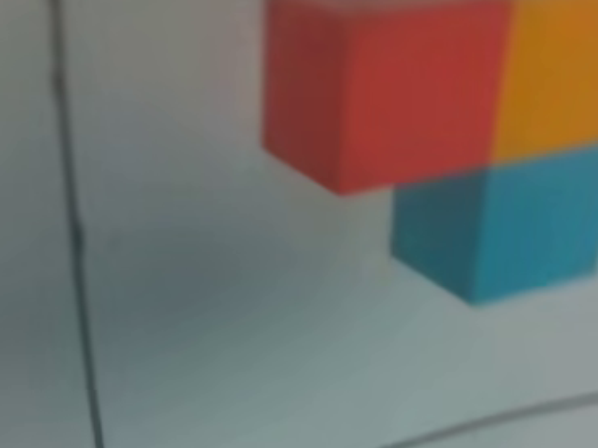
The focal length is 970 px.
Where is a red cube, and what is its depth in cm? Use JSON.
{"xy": [382, 81], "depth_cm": 20.6}
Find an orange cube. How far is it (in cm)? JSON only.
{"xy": [576, 65], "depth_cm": 22.6}
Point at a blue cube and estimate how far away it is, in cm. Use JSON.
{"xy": [511, 219], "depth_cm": 24.2}
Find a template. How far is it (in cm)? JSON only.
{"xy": [220, 332], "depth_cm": 25.3}
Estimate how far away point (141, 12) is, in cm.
21.3
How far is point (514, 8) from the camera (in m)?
0.21
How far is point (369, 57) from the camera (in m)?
0.20
